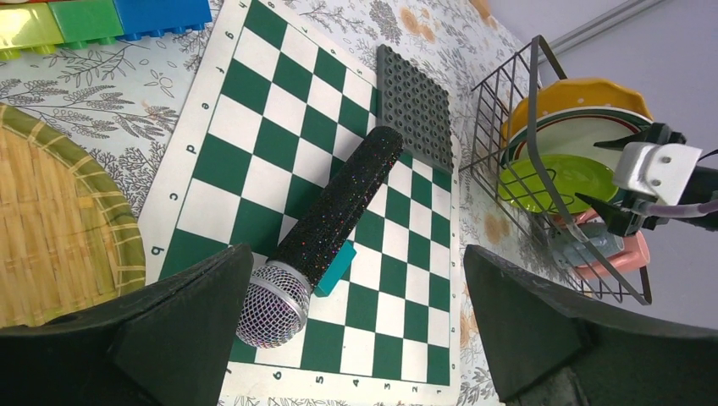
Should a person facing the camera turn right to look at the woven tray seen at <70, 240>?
yes

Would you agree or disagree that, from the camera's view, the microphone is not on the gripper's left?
disagree

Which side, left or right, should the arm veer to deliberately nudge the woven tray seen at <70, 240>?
left

